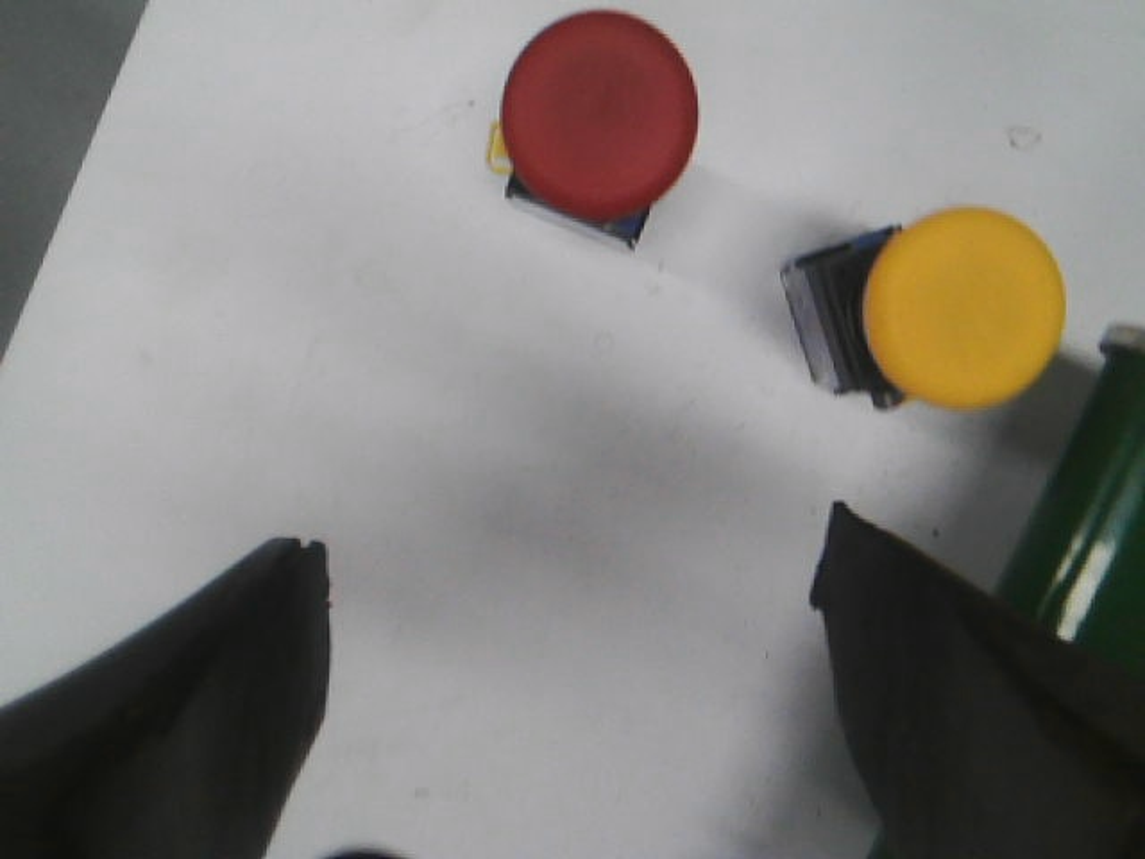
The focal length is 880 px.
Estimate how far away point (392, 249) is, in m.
0.246
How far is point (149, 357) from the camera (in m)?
0.246
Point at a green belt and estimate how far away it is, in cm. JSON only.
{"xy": [1092, 519], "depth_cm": 18.2}
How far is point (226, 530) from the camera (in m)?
0.249
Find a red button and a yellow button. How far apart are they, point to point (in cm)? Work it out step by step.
Red button: at (600, 111), depth: about 17.1 cm
Yellow button: at (961, 305), depth: about 17.2 cm
Gap across the image: about 8.0 cm
Depth gap = 17.2 - 17.1 = 0.1 cm
Straight-line distance = sqrt(gap across the image^2 + depth gap^2) = sqrt(8.0^2 + 0.1^2) = 8.0 cm
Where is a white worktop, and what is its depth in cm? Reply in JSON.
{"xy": [449, 450], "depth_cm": 24.9}
